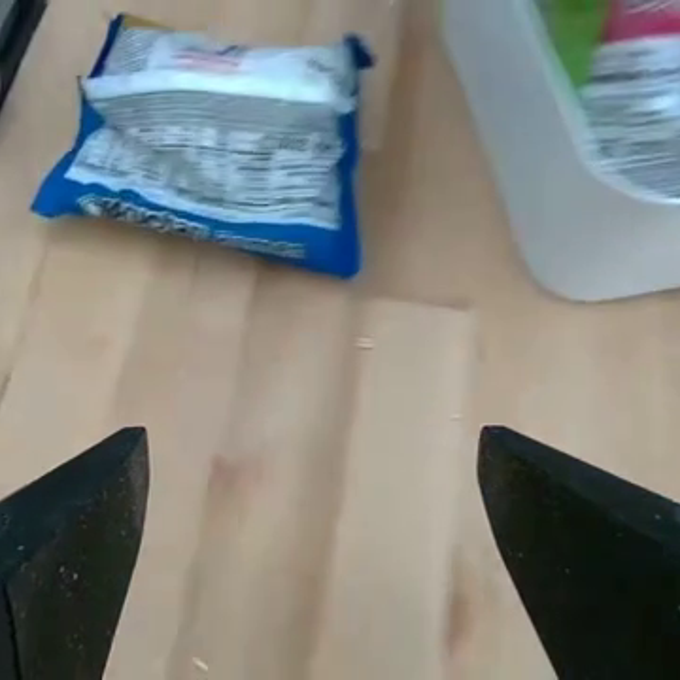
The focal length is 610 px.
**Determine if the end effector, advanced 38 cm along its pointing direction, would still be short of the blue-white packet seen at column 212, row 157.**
No

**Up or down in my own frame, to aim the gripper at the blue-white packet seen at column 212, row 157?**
Up

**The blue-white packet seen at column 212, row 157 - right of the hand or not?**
No

